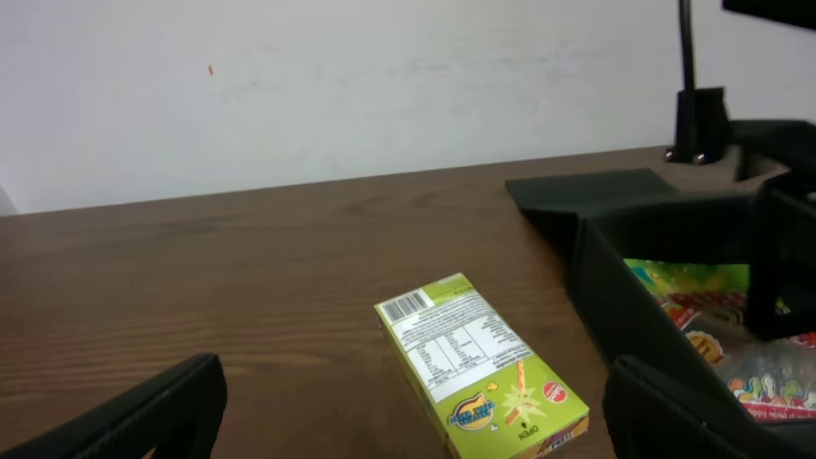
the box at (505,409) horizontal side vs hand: right
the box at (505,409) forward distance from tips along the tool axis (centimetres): 10
